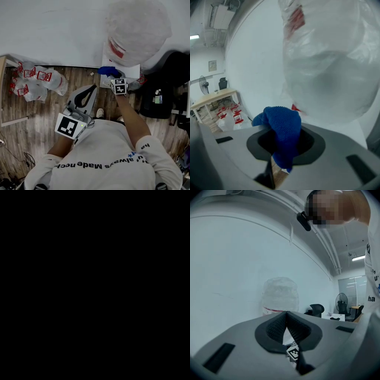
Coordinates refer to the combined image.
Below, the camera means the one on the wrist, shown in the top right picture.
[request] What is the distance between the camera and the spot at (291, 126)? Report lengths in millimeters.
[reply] 69
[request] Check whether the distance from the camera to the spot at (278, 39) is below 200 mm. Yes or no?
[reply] No.
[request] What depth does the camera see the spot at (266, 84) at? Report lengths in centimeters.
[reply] 45.6
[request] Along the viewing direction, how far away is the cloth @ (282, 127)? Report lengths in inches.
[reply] 2.7
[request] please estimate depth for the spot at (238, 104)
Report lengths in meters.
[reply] 0.968
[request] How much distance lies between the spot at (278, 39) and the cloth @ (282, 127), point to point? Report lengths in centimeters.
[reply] 45.2
